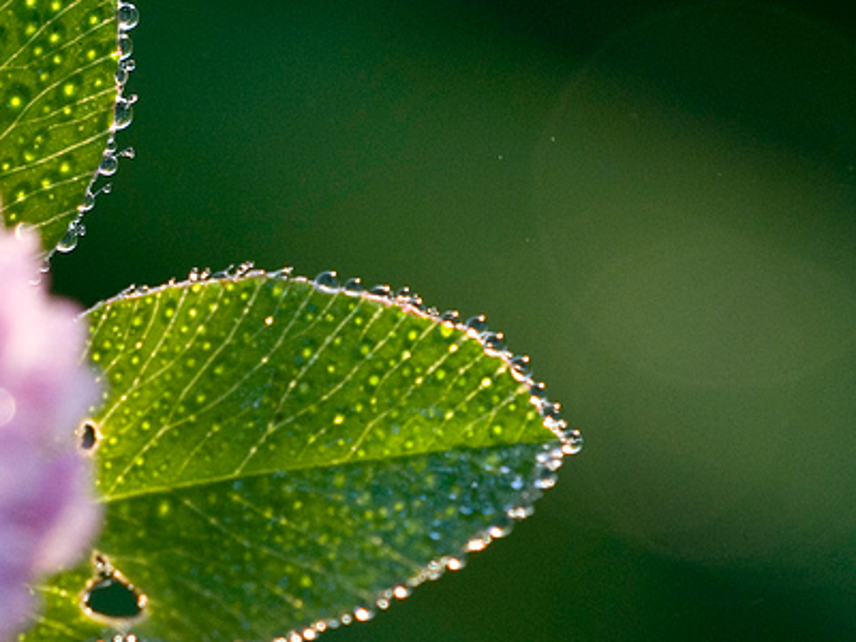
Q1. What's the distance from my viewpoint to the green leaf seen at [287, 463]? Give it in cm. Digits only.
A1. 6.0

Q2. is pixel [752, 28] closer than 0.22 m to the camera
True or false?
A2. True

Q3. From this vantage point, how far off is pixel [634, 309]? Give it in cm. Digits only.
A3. 10.2

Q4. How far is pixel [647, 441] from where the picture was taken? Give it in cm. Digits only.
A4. 10.2

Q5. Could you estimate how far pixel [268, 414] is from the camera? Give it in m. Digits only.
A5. 0.060

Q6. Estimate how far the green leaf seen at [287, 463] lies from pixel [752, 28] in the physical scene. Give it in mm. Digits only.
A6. 46

